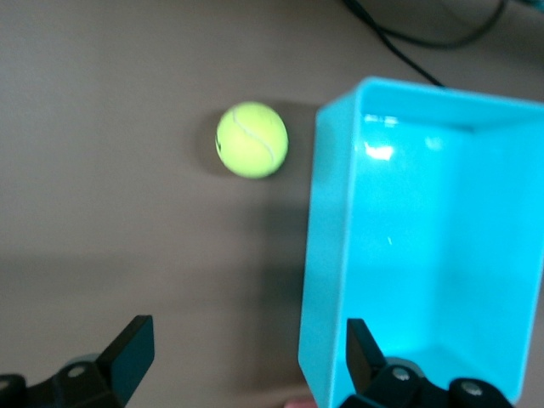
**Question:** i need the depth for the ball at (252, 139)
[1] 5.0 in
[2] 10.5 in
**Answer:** [2] 10.5 in

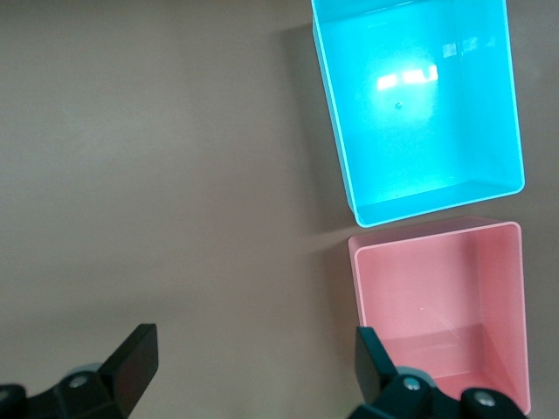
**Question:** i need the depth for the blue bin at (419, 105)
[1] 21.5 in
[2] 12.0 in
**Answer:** [1] 21.5 in

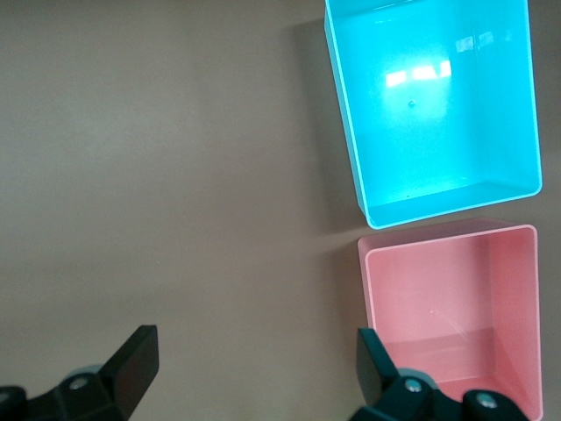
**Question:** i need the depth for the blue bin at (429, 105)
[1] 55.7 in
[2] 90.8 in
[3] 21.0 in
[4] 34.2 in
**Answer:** [3] 21.0 in

